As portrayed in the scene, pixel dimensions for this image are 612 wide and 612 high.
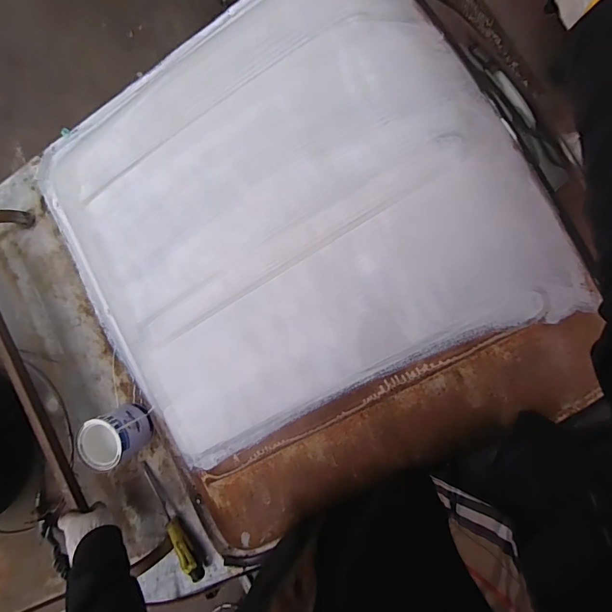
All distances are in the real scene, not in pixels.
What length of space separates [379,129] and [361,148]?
0.037 meters

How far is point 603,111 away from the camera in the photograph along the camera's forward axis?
0.300 metres

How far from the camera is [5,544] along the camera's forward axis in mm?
778

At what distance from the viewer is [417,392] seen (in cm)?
52.5

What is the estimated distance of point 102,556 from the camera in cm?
50.7

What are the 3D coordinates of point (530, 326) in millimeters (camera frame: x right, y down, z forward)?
(311, 29, 503)

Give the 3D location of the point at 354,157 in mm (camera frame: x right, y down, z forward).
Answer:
(71, -217, 533)

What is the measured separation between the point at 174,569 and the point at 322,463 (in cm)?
39.5

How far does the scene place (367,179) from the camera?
53.5 centimetres

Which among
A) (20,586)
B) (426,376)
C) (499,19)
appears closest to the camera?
(426,376)

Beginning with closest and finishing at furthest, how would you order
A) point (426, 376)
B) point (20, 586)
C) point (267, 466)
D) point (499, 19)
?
point (426, 376) < point (267, 466) < point (20, 586) < point (499, 19)

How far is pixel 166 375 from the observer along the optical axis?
61.2 centimetres

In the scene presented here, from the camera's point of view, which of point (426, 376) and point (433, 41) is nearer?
point (426, 376)

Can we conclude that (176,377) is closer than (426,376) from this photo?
No

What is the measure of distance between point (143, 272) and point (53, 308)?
27.6cm

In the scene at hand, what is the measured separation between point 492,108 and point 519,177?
5.15 inches

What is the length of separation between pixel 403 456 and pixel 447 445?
0.213ft

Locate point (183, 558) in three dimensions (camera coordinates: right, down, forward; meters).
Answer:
(-0.214, 0.442, 0.638)

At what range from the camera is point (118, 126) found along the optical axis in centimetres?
64.4

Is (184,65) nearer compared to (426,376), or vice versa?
(426,376)

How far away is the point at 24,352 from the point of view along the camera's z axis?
729 mm

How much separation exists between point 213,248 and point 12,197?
1.632ft

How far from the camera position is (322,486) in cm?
55.7
